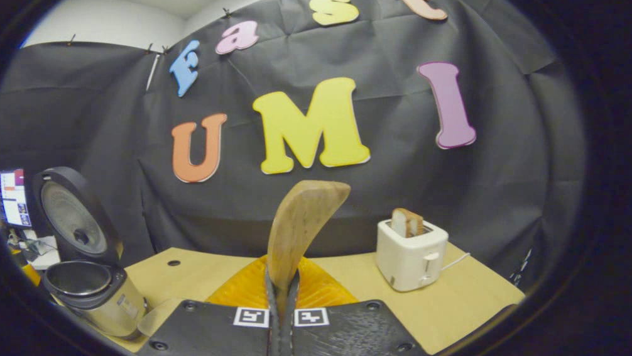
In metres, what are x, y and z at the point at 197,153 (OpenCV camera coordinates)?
(-0.492, -0.123, 0.761)

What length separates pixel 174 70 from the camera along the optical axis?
0.819m

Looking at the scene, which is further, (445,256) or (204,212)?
(204,212)

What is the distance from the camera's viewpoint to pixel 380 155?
588mm

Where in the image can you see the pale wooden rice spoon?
(299,228)

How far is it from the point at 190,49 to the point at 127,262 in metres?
1.440

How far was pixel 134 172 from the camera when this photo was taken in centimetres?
76.4

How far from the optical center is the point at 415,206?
593mm

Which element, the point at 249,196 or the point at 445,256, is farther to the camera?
the point at 249,196

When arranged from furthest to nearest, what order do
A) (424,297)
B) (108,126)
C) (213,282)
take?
(108,126)
(213,282)
(424,297)

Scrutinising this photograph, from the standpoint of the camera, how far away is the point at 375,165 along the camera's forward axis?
59.4 cm

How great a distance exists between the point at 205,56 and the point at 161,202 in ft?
2.935

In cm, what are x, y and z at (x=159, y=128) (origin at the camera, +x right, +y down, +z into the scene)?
(-78.9, -29.9, 81.3)

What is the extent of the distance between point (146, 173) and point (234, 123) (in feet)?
1.944

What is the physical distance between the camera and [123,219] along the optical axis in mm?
689

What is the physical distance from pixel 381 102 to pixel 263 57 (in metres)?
0.504

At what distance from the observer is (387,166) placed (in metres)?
0.585

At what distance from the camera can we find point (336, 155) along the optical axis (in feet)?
2.033
